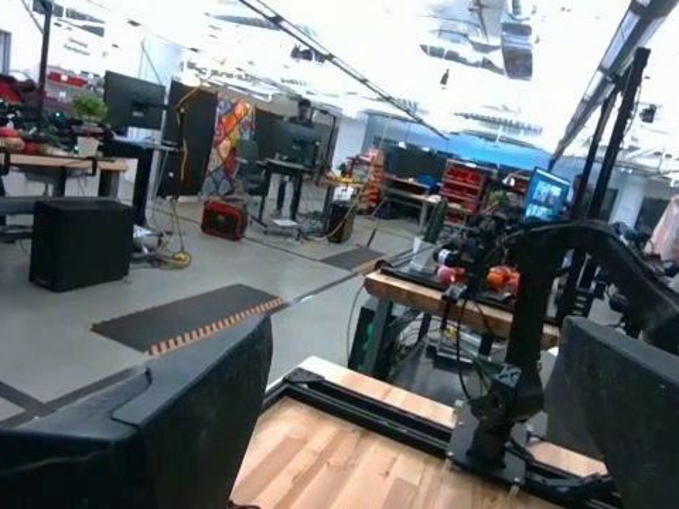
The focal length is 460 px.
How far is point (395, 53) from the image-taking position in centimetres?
542.3

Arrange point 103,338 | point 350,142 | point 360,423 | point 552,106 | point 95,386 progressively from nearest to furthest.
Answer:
point 360,423, point 95,386, point 103,338, point 552,106, point 350,142

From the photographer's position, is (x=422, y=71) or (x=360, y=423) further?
(x=422, y=71)

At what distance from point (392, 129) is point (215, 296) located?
10.211 ft

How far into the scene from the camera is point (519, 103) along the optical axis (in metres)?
5.109

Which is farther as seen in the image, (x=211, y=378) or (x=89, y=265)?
(x=89, y=265)

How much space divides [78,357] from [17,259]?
5.438 ft

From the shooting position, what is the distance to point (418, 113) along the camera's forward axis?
551.9 cm

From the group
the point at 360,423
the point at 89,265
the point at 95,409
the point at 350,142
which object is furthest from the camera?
the point at 350,142

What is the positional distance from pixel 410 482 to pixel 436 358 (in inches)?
85.48

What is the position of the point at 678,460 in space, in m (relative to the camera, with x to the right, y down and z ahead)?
(0.053, 0.032, 0.066)

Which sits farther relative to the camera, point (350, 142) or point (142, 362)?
point (350, 142)

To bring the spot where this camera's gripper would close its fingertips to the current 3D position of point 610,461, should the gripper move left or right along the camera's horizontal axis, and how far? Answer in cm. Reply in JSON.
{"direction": "right", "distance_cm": 3.1}

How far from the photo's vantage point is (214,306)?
11.912 feet

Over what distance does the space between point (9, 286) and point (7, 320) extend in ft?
1.817

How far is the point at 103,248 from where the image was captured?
3572mm

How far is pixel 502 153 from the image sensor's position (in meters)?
5.213

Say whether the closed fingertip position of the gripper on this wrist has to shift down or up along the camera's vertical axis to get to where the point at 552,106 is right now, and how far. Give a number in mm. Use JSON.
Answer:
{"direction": "up", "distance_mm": 1710}

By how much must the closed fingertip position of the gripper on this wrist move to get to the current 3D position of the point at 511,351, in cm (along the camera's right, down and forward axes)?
(25.4, 13.5, 59.9)

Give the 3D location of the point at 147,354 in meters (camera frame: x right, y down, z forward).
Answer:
(-1.100, 0.578, 2.755)

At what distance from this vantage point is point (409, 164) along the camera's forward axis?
564.9 cm

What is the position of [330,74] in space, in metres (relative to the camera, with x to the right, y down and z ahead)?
(-0.099, -2.188, 5.600)

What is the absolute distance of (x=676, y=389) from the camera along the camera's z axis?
65mm

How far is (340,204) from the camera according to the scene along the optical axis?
19.525ft

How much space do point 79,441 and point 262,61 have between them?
6120 mm

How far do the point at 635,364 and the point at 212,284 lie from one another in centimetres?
417.3

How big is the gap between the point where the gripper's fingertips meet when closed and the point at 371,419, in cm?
75.3
